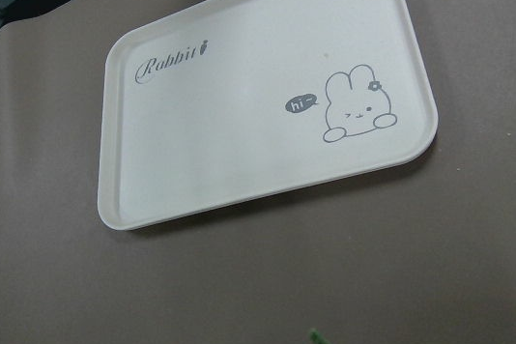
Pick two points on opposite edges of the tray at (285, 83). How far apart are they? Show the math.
Physical size ≈ 30.8 cm
Opposite edges: (101, 132), (416, 42)
Apparent size = √((416 - 101)² + (132 - 42)²) = 328 px
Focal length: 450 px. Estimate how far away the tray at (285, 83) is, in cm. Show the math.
Distance from the camera = focal length · physical size / apparent size = 450 · 30.8 / 328 = 42.3 cm
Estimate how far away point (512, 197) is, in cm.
29.7
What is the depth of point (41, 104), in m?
0.51
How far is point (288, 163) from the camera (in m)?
0.36
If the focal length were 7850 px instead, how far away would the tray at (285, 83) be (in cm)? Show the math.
Distance from the camera = focal length · physical size / apparent size = 7850 · 30.8 / 328 = 737.1 cm
